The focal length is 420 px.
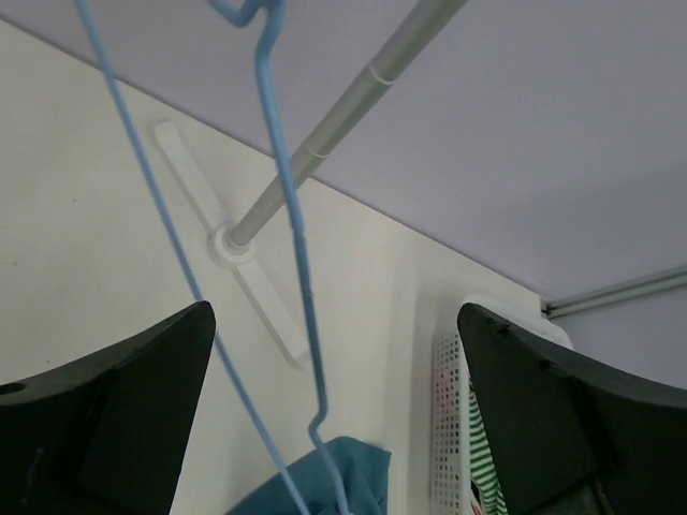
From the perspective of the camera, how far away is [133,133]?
0.526 m

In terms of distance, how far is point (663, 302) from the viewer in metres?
0.757

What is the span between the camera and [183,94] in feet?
1.860

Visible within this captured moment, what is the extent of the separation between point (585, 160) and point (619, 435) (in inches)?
23.04

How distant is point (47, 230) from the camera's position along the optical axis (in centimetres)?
45.0

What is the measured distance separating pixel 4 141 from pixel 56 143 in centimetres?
4.7

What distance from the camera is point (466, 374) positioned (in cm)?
57.1

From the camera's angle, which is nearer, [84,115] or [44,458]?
[44,458]

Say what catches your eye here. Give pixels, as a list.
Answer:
- bare blue wire hanger (295, 217)

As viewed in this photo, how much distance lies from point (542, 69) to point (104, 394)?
50.9cm

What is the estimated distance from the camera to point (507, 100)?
1.614 ft

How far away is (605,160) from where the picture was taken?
54.7 centimetres

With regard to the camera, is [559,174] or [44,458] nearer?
[44,458]

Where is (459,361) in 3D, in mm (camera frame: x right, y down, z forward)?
(158, 137, 575)

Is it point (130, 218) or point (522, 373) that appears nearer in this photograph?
point (522, 373)

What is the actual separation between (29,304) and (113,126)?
24.4 cm

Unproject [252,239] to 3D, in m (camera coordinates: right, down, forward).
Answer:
(-0.123, -0.029, 0.557)

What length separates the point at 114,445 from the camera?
8.4cm
